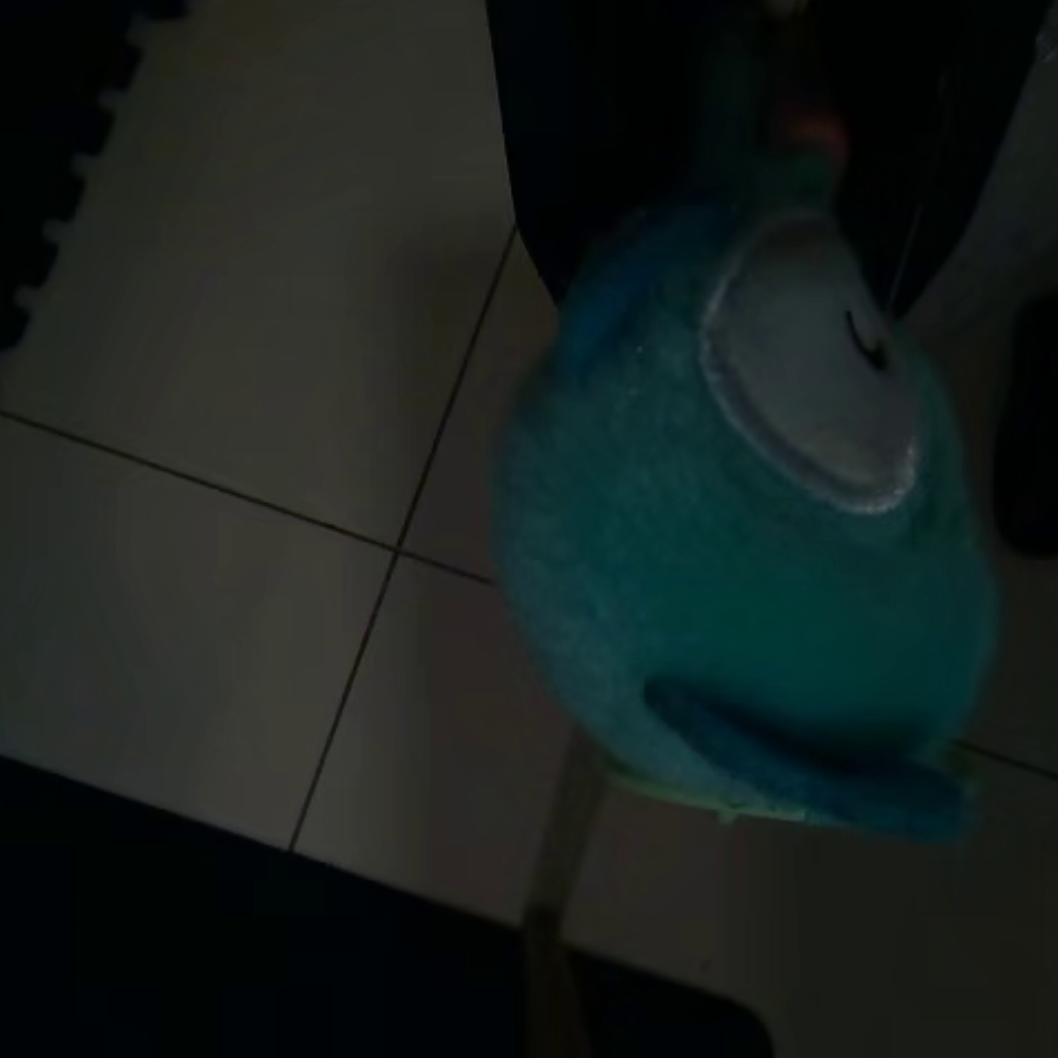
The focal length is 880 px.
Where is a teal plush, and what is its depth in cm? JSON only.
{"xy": [736, 525], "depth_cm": 6.5}
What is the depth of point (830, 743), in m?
0.070
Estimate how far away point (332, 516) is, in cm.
66.2
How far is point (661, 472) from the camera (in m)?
0.064
